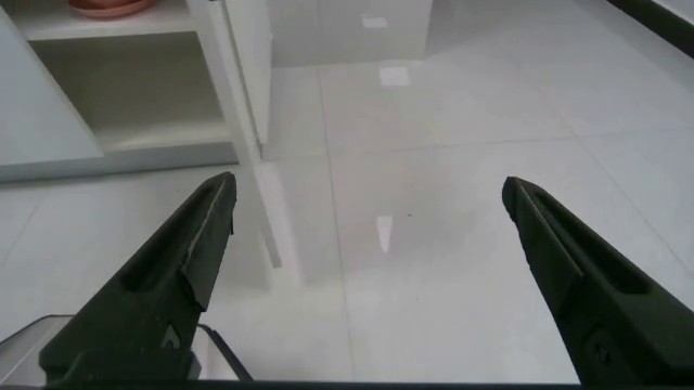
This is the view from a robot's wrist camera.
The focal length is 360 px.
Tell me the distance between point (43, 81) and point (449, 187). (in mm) 942 mm
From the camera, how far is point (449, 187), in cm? 93.7 cm
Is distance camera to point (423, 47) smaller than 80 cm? Nope
